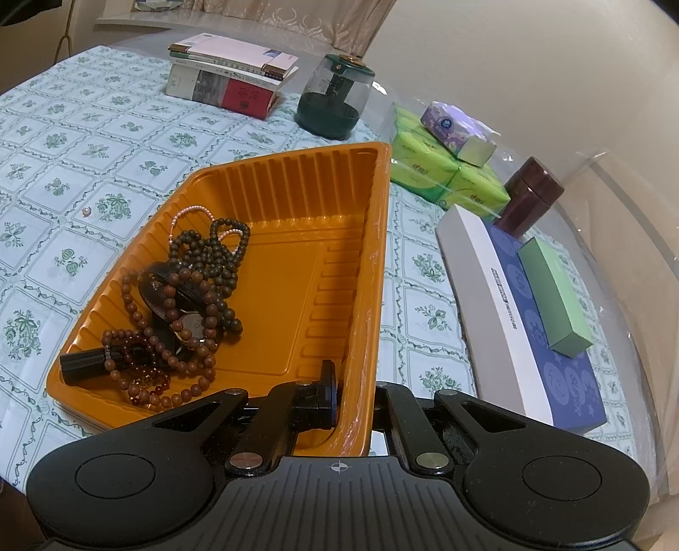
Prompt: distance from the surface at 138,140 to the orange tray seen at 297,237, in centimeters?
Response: Close to 30.5 cm.

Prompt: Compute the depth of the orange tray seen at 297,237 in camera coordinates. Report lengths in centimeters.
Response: Roughly 28.4 cm from the viewpoint.

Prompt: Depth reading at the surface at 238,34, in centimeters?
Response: Maybe 103.6 cm.

